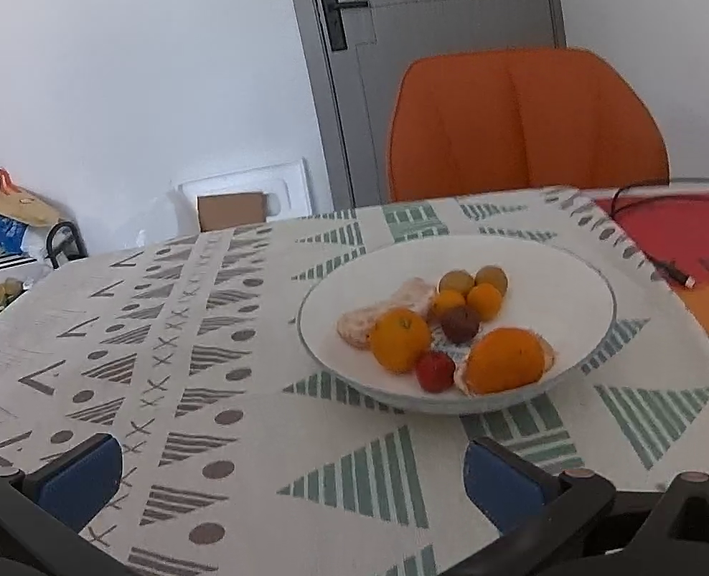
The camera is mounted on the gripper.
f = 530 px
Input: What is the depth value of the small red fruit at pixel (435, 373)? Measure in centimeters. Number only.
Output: 29.9
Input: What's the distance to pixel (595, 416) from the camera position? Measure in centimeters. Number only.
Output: 27.3
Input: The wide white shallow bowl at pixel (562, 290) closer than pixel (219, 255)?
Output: yep
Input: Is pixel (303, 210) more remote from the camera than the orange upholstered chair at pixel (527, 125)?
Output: yep
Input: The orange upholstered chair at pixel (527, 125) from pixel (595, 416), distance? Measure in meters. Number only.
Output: 0.670
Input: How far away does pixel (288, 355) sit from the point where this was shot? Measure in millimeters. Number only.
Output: 368
